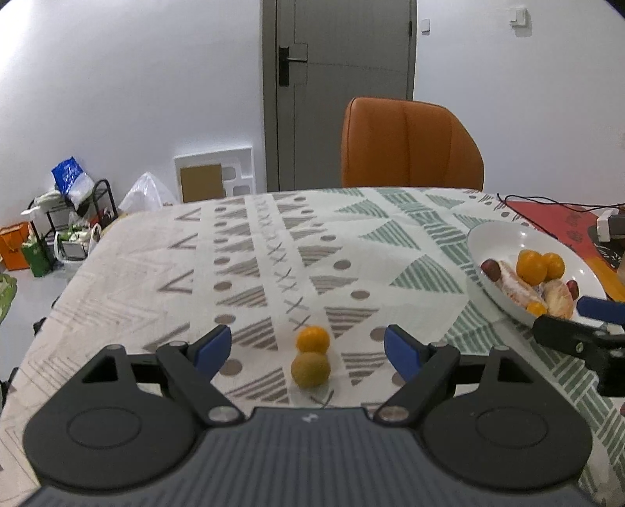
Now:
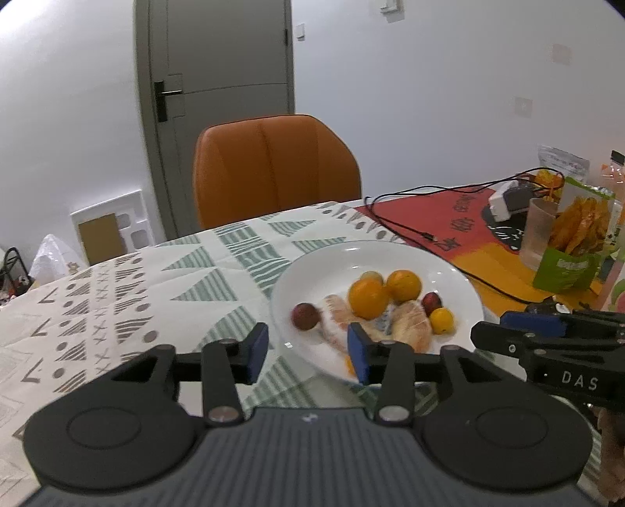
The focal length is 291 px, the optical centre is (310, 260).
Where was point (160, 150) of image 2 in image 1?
[277, 113]
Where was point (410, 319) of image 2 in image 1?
[560, 291]
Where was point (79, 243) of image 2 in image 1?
[178, 187]
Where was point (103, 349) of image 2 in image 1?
[285, 269]
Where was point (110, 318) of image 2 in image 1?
[289, 242]
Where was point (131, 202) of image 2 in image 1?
[239, 157]
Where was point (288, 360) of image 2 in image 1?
[477, 304]
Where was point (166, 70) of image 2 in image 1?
[292, 38]
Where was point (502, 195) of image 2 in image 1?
[608, 219]
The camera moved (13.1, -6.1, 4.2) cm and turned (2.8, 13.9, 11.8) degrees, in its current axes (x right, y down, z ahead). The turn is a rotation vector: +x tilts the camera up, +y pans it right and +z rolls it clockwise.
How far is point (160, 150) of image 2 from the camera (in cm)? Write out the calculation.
Same point in image 1: (277, 113)
Lens distortion: too large to triangulate
Depth by eye: about 135.4 cm
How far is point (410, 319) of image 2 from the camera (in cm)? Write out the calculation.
Same point in image 1: (560, 291)
Lens distortion: too large to triangulate
Depth by eye: about 26.2 cm
